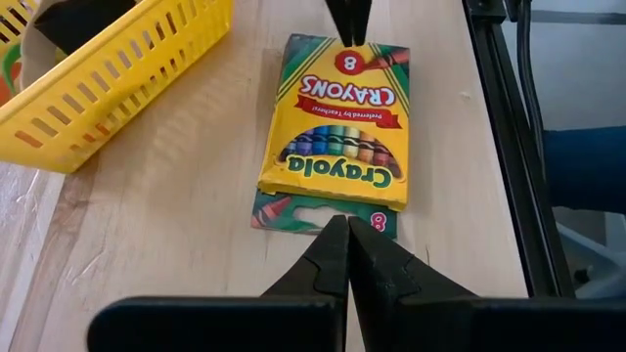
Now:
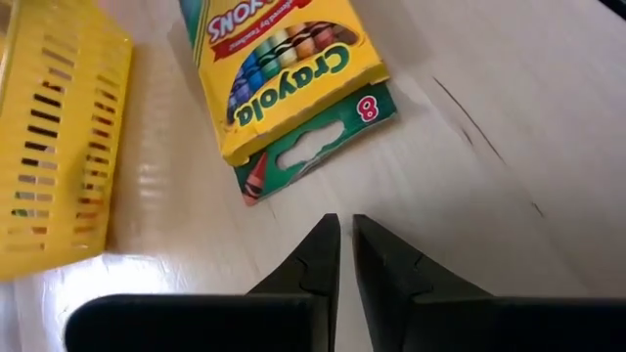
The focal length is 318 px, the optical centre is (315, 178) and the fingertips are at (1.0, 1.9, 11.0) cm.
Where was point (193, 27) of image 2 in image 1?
[290, 68]
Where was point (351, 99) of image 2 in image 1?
[371, 207]
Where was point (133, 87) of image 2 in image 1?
[203, 60]
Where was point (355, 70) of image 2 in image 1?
[389, 196]
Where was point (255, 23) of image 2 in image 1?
[341, 108]
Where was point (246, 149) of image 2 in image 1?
[281, 187]
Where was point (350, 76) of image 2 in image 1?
[384, 197]
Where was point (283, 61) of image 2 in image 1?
[346, 150]
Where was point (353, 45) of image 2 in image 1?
[396, 178]
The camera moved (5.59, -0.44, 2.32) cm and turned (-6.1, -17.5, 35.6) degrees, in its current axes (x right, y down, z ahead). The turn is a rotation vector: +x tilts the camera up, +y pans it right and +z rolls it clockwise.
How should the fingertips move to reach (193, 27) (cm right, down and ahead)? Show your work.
Match in image 1: (290, 68)
Lens distortion: small
With the camera's turn undone = (290, 68) rotated by (6.1, 17.5, -35.6) degrees = (310, 39)
Shift in x = 310 - 193 = 117 px
Pixels from centre = 310 - 315 = -5 px
Depth = (focal length * move right - pixels from centre * move ahead) / shift = (318 * 5.59 - (-5) * 2.32) / 117 = (1777.62 - (-11.6)) / 117 = 1789.22 / 117 = 15.3 cm
Right of the camera = (x - centre x) * depth / focal length = (193 - 315) * 15.3 / 318 = -5.9 cm
Down from the camera = (y - centre y) * depth / focal length = (27 - 178) * 15.3 / 318 = -7.3 cm
Offset = (right, down, depth) - fingertips = (-5.9, -7.3, 15.3) - (1.0, 1.9, 11.0) = (-6.9, -9.2, 4.3) cm
Would the fingertips close on that exact spot? no
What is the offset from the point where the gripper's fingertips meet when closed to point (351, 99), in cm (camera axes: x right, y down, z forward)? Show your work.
Match in image 1: (371, 207)
Lens distortion: small
With the camera's turn undone = (371, 207) rotated by (6.1, 17.5, -35.6) degrees = (471, 102)
Shift in x = 471 - 351 = 120 px
Pixels from centre = 471 - 315 = 156 px
Depth = (focal length * move right - pixels from centre * move ahead) / shift = (318 * 5.59 - 156 * 2.32) / 120 = (1777.62 - 361.92) / 120 = 1415.7 / 120 = 11.8 cm
Right of the camera = (x - centre x) * depth / focal length = (351 - 315) * 11.8 / 318 = 1.3 cm
Down from the camera = (y - centre y) * depth / focal length = (99 - 178) * 11.8 / 318 = -2.9 cm
Offset = (right, down, depth) - fingertips = (1.3, -2.9, 11.8) - (1.0, 1.9, 11.0) = (0.3, -4.8, 0.8) cm
Would the fingertips close on that exact spot? no
